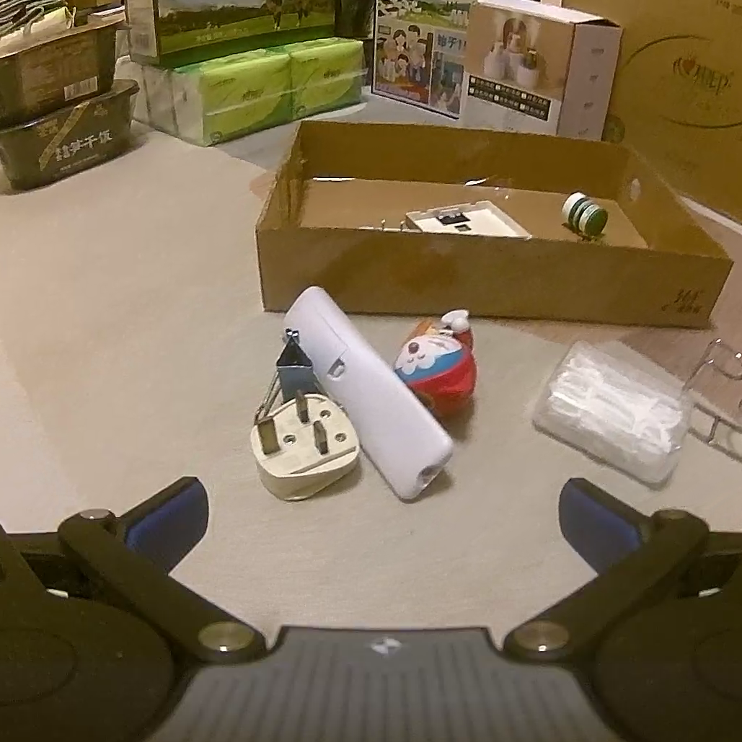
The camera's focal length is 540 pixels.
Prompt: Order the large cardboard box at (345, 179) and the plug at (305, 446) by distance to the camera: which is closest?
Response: The plug

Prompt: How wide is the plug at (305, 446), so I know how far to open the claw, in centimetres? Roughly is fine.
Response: 5cm

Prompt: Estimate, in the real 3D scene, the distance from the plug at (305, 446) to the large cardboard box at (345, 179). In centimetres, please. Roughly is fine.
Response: 33cm

